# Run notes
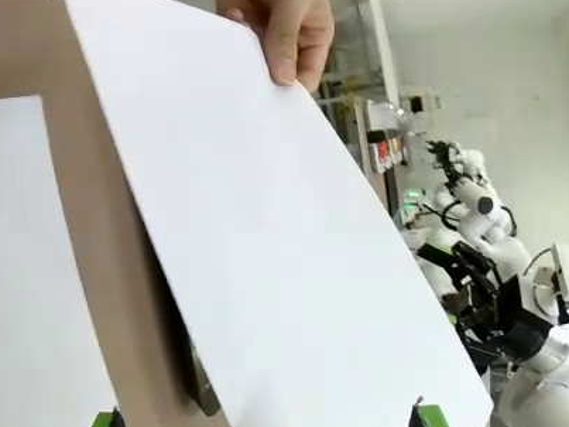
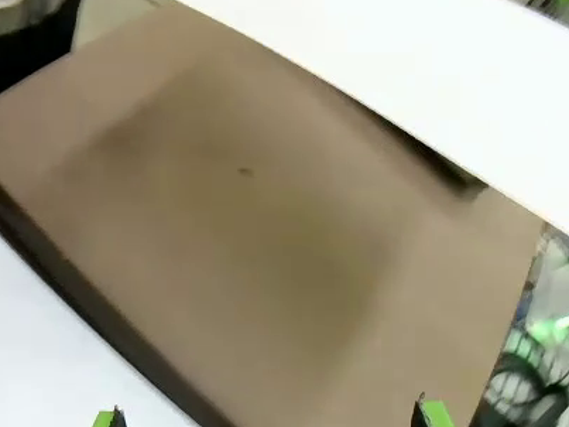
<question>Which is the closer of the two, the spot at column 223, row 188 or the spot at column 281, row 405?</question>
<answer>The spot at column 281, row 405</answer>
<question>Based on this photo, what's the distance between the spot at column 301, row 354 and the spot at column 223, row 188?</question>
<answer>About 17.9 centimeters</answer>
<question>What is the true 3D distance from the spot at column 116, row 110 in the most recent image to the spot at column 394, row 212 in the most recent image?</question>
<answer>About 33.1 centimeters</answer>
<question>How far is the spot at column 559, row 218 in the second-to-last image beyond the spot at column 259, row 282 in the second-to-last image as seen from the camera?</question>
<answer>About 432.7 centimeters</answer>
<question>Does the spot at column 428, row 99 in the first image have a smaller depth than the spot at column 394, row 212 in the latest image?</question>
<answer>No</answer>
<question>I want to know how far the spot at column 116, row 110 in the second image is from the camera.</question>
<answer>About 50.3 centimeters</answer>
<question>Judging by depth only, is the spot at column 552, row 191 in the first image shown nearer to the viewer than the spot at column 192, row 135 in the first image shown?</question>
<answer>No</answer>
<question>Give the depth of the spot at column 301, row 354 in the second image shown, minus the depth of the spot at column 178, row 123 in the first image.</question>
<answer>24.4 centimeters</answer>
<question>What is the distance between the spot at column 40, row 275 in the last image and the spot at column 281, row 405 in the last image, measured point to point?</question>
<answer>About 23.4 centimeters</answer>
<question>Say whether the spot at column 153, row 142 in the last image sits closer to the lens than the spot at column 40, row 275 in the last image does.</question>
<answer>No</answer>
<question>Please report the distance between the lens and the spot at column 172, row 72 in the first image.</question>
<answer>About 22.1 centimeters</answer>
